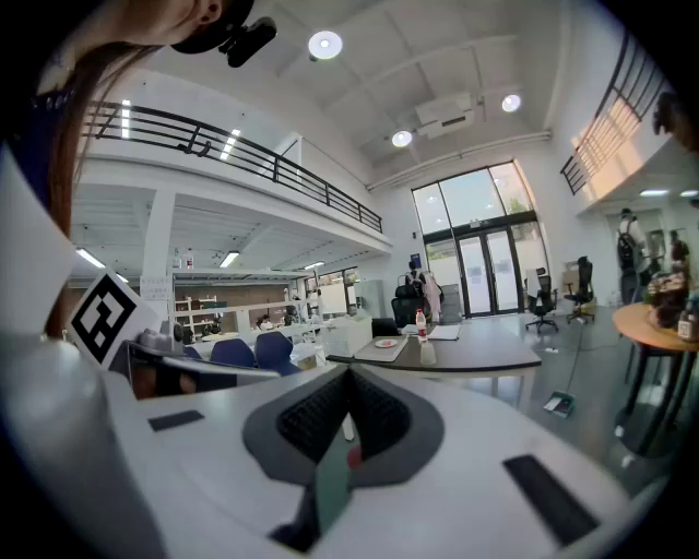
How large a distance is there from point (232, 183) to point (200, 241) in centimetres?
188.6

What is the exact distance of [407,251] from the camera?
4701 millimetres

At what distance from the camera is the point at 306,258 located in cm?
501.7

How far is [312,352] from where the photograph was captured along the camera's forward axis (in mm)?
2696

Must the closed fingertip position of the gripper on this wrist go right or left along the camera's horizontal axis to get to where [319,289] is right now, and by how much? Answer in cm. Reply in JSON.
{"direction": "left", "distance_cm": 49.9}

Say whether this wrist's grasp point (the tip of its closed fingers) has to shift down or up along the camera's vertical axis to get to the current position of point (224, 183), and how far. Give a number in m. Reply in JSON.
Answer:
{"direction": "up", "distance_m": 1.223}

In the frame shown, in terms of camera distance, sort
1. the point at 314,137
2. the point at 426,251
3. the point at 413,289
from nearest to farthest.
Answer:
the point at 413,289 < the point at 314,137 < the point at 426,251

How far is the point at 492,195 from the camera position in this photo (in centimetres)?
340.3

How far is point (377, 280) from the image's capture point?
16.386 ft

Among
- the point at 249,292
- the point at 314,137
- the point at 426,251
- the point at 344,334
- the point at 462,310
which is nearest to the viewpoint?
the point at 344,334

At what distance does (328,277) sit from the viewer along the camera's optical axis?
6.49 m

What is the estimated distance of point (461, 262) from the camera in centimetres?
405.8

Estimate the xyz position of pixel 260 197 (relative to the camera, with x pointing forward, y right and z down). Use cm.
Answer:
(188.1, -119.7, -113.2)

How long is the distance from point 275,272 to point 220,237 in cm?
186.8

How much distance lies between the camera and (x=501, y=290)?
342.8 centimetres

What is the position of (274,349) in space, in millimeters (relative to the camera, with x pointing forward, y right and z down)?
(1621, -825, 730)

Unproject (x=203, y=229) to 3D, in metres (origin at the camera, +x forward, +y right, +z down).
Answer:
(2.251, -2.579, -0.925)

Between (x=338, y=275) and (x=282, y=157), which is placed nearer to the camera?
(x=282, y=157)

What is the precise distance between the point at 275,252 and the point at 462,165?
586.4cm

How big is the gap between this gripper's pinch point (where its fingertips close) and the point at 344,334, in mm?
928

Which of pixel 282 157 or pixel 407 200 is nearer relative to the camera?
pixel 282 157

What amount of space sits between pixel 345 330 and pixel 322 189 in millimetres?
3130

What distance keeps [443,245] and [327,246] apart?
3.32 m

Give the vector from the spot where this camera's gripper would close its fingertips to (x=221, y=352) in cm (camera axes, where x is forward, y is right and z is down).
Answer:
(111.9, -119.1, 58.9)

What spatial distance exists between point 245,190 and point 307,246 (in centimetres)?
245.2

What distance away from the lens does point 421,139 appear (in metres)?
3.53
